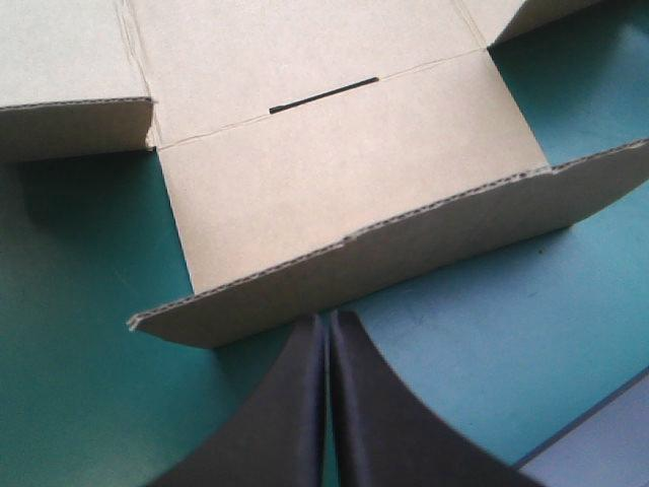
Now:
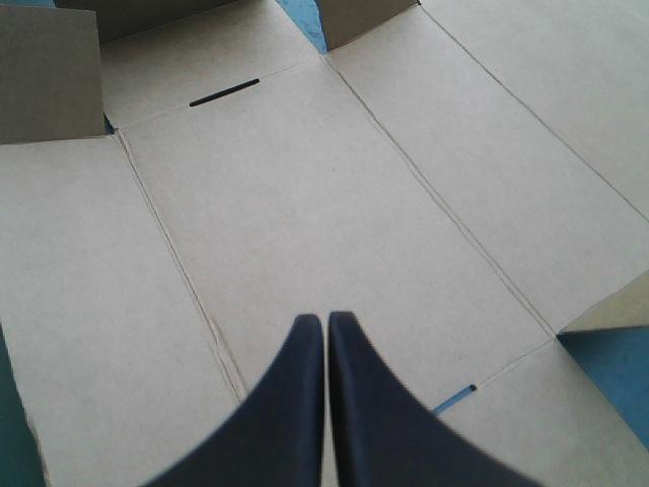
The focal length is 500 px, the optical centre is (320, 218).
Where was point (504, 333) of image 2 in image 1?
[511, 123]
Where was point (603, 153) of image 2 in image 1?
out of view
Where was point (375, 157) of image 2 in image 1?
out of view
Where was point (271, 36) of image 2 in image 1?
out of view
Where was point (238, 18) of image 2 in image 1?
out of view
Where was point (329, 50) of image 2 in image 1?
out of view
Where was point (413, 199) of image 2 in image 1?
out of view
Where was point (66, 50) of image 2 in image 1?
out of view
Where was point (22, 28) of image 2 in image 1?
out of view
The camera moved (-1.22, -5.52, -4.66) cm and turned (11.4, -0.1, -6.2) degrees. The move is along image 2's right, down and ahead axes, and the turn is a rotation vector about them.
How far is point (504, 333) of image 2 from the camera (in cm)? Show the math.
In image 1: (511, 123)
Lens distortion: small
Corrected for the turn = (511, 123) rotated by (-11.4, 0.1, 6.2) degrees = (513, 244)
Parallax in y = 244 - 333 = -89 px
Pixels from centre = 244 - 218 = 26 px
Depth = (focal length × move down - pixels from centre × move ahead) / parallax = (500 × (-5.52) - 26 × (-4.66)) / (-89) = (-2760 - (-121.16)) / (-89) = -2638.84 / (-89) = 29.6 cm
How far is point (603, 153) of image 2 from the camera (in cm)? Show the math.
In image 1: out of view, so can't triangulate
Depth ≈ 37.7 cm
